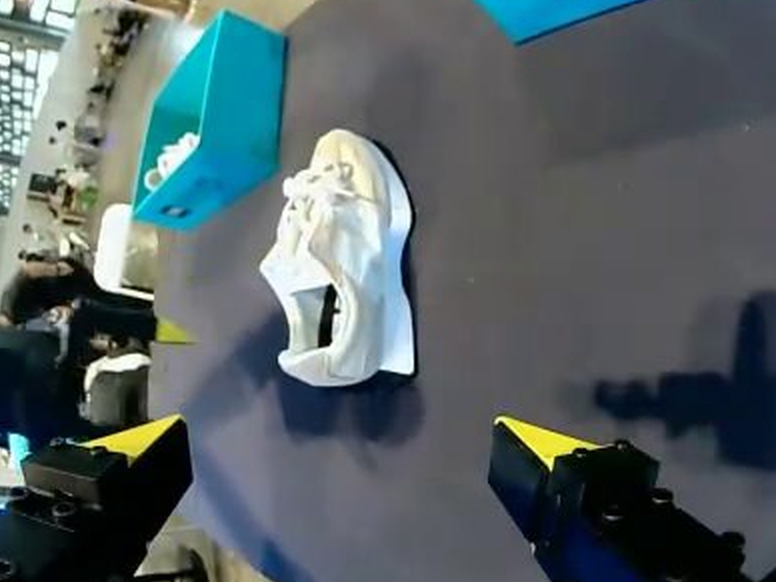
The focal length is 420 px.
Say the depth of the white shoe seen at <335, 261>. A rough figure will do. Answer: It's roughly 15 inches from the lens.
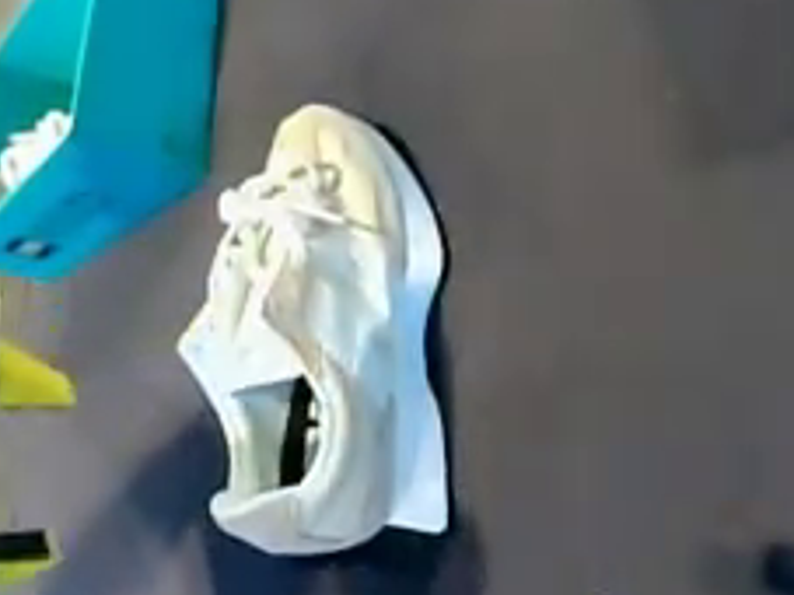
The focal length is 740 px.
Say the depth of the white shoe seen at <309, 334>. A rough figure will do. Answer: It's roughly 15 inches from the lens.
